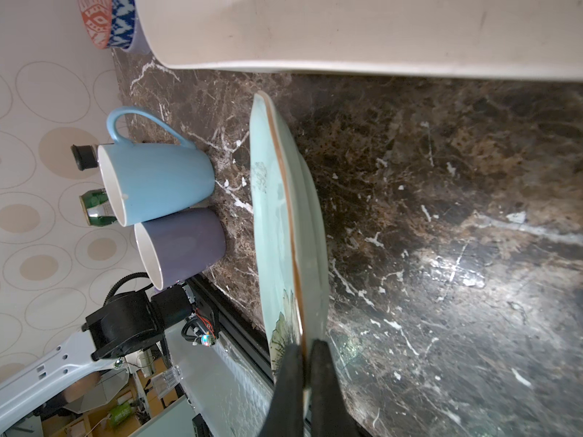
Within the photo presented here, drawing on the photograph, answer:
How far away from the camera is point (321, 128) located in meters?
0.183

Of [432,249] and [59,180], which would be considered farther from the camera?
[59,180]

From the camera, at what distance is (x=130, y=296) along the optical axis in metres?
0.426

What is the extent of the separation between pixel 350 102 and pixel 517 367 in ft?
0.577

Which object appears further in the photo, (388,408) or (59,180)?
(59,180)

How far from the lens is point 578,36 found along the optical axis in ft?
0.280

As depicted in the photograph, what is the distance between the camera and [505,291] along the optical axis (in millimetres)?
123

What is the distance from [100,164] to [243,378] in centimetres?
35.9

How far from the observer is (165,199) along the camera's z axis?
0.939ft

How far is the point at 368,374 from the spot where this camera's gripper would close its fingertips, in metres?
0.155

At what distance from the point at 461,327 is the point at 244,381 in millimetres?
383

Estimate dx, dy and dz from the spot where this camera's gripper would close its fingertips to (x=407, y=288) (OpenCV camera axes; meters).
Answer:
(0.075, -0.005, 0.069)

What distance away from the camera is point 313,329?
87 mm

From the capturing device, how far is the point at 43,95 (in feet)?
1.678

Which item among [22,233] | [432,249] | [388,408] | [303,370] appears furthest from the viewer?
[22,233]

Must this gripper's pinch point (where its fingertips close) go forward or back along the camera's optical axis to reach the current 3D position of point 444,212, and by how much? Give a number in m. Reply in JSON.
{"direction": "forward", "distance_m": 0.040}

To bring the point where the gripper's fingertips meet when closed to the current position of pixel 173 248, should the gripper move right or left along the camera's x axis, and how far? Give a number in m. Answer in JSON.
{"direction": "left", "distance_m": 0.143}

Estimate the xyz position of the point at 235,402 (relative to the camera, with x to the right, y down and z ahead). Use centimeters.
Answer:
(-10.5, 33.5, 48.6)

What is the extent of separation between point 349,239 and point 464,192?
0.279 feet

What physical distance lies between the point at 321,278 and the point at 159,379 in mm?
929

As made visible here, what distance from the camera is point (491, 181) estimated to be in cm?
11.6

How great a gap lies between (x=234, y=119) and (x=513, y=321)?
272mm

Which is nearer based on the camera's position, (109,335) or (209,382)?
(109,335)

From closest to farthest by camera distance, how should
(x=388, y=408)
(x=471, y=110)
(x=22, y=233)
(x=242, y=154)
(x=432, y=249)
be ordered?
(x=471, y=110) → (x=432, y=249) → (x=388, y=408) → (x=242, y=154) → (x=22, y=233)

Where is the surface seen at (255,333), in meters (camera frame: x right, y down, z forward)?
(-0.050, 0.157, 0.363)

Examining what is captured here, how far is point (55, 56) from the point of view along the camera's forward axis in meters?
0.508

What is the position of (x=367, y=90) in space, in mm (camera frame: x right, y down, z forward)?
(49, -76, 150)
